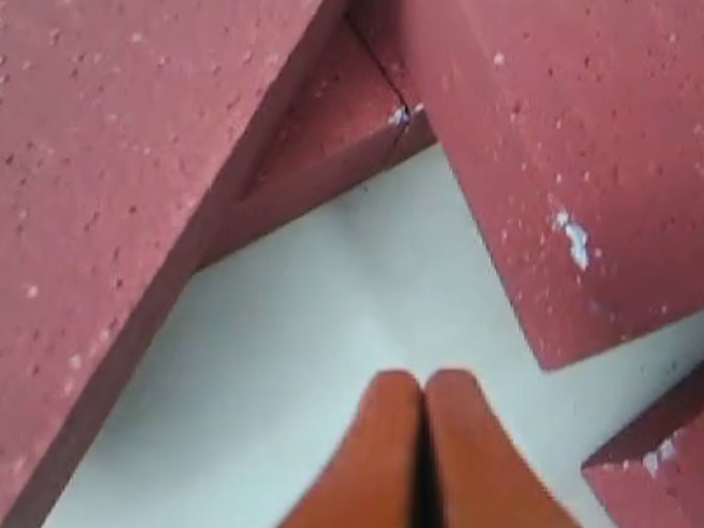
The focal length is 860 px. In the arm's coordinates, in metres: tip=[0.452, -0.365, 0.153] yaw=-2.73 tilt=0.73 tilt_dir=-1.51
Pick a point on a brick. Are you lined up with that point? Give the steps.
Brick: at (692, 72)
Spot straight below the gripper: (261, 471)
Error right in the picture ≈ 0.086 m
Error up in the picture ≈ 0.094 m
Picture right, in the arm's axes = (cos(yaw), sin(yaw)) = (cos(-2.73), sin(-2.73)) = (-0.916, -0.400)
Picture up, in the arm's axes = (-sin(yaw), cos(yaw)) = (0.400, -0.916)
Move = error right * picture right + error up * picture up = 0.086 * (-0.916, -0.400) + 0.094 * (0.400, -0.916) = (-0.041, -0.121) m
Target = tip + move = (0.452, -0.365) + (-0.041, -0.121) = (0.411, -0.486) m
Distance to move = sqrt((-0.041)^2 + (-0.121)^2) = 0.128 m
Lined up (within 0.02 m)? 0.128 >= 0.02, so no
